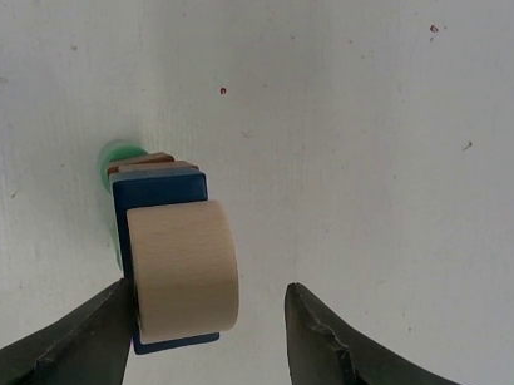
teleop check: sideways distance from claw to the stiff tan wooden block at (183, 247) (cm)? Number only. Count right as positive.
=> -0.7
